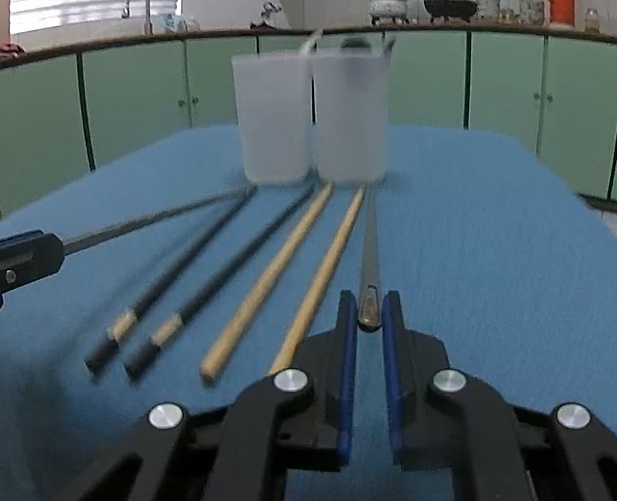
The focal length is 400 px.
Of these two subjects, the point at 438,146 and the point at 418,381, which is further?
the point at 438,146

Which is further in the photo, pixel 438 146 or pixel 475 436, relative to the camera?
pixel 438 146

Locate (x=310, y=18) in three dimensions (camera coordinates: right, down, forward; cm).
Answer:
(-3.3, -171.7, 265.1)

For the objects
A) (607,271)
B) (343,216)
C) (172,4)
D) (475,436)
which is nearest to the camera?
(475,436)

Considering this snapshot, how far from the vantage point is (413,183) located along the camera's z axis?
369 mm

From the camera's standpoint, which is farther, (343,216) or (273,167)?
(273,167)

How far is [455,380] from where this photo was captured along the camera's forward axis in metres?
0.072

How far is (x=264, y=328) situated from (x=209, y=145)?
43.4 cm

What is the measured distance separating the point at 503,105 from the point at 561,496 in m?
1.872

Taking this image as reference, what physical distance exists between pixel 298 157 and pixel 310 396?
1.095 ft

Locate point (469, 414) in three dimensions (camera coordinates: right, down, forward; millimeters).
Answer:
(26, 29, 61)

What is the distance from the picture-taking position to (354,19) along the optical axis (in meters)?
2.424

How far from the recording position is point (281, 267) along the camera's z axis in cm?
23.9

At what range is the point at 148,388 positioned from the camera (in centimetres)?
15.9

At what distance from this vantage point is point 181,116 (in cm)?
163.6

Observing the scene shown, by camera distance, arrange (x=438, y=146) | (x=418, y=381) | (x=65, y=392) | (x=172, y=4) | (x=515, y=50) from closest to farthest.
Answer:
(x=418, y=381) < (x=65, y=392) < (x=438, y=146) < (x=515, y=50) < (x=172, y=4)

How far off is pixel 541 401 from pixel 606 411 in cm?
3.0

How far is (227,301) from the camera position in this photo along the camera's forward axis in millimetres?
215

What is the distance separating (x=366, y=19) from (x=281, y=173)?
249.7 cm

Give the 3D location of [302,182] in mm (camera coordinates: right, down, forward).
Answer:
(-6, -65, 385)

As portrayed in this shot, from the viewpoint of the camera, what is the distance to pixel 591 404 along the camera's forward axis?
0.124m

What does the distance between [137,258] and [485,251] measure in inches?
9.21

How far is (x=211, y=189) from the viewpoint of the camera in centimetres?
38.7
